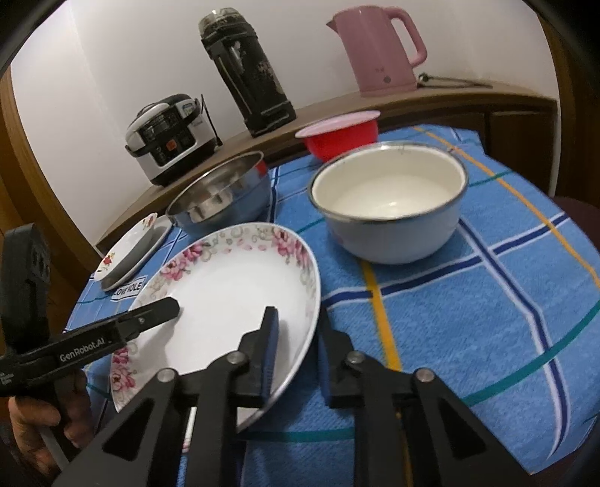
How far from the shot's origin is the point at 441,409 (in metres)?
0.048

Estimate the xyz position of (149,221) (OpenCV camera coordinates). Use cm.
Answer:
(-28.4, -6.8, 38.6)

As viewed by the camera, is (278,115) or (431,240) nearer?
(431,240)

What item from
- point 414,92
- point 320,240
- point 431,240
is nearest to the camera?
point 431,240

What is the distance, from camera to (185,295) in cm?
18.7

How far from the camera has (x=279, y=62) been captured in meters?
0.536

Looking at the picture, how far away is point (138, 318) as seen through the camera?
133 millimetres

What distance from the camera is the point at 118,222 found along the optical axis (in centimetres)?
51.4

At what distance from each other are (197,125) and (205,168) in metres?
0.160

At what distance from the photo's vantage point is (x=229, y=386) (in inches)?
2.47

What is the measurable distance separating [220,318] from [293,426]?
0.303 ft

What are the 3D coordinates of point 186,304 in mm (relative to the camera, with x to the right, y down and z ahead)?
(-90, 41, 177)

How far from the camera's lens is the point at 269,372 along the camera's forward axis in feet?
0.257

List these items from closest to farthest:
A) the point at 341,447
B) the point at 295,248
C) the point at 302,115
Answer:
the point at 341,447
the point at 295,248
the point at 302,115

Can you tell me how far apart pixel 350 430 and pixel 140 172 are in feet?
3.359

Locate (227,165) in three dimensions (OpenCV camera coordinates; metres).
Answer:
(-0.086, -0.119, 0.275)

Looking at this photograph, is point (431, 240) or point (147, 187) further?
point (147, 187)

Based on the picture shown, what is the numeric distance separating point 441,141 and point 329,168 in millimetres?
196

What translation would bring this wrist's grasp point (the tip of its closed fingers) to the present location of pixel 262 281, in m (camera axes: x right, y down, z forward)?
(-0.023, -0.018, 0.033)

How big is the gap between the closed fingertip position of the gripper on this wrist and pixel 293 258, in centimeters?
4.0

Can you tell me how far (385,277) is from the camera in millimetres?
131

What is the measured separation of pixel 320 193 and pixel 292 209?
88 mm

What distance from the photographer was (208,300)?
0.171m

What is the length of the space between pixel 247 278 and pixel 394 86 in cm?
48.2

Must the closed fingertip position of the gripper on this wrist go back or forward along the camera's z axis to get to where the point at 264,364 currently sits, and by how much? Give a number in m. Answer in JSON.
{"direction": "back", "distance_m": 0.053}

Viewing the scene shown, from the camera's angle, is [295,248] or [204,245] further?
[204,245]

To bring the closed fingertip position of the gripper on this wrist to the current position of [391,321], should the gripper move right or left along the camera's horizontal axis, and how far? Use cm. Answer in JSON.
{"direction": "right", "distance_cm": 5.0}
